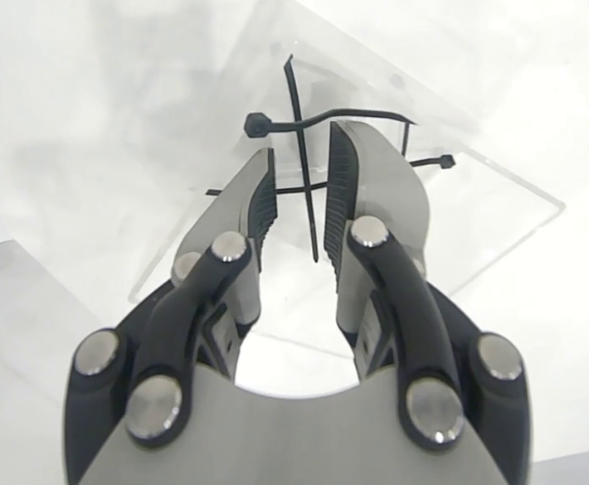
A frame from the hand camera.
<question>What distance separates pixel (21, 428) from pixel (435, 130) (centimeters)? No need to be exact. Tell me briefly.</question>
<answer>My estimate is 221 centimetres.</answer>
<question>What distance is pixel (435, 130) from the camera at (centimeters)? No need to be exact. Tell me briefly.</question>
<answer>About 13 centimetres.</answer>
<question>Pixel (406, 139) and pixel (145, 270): which one is nearer to the camera? Tell me briefly.</question>
<answer>The closer one is pixel (406, 139).</answer>
<question>From the camera's point of view, which is nearer: pixel (259, 436) or pixel (396, 85)? Tell me briefly.</question>
<answer>That would be pixel (259, 436).</answer>
<question>Estimate depth: pixel (153, 37). (in centimeters) No need to be exact. Tell me briefly.</question>
<answer>Depth: 10 centimetres.</answer>
<question>Give me the depth of pixel (21, 428). (in centimeters) No need to be exact. Tell me briefly.</question>
<answer>183 centimetres or so.</answer>
